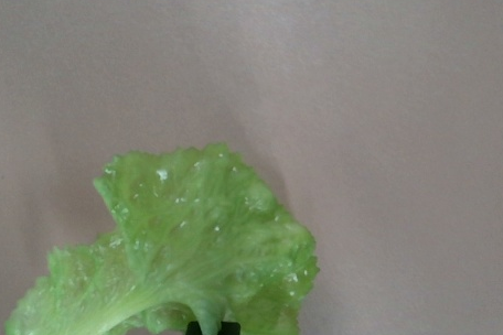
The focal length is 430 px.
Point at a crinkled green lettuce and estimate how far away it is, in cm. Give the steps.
Location: (173, 262)
Edges: (34, 283), (317, 262)
Size in pixels = √((317 - 34)² + (283 - 262)²) = 284 px
Physical size ≈ 10.9 cm
Depth = focal length · physical size / size in pixels = 430 · 10.9 / 284 = 16.5 cm
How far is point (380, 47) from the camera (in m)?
0.21
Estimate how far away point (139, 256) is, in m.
0.15
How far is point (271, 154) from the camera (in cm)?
22.1
